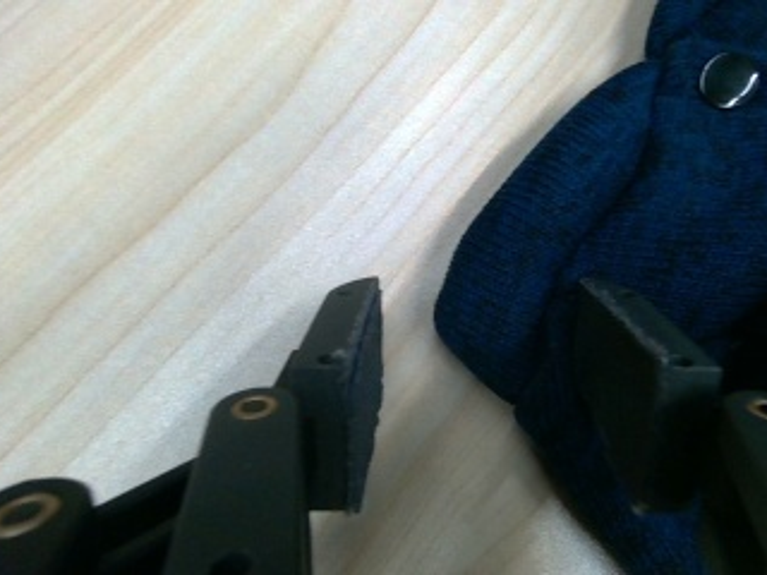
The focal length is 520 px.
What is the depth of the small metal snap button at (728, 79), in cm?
11.1
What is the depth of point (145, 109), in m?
0.126
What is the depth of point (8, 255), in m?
0.115
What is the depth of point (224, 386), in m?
0.111
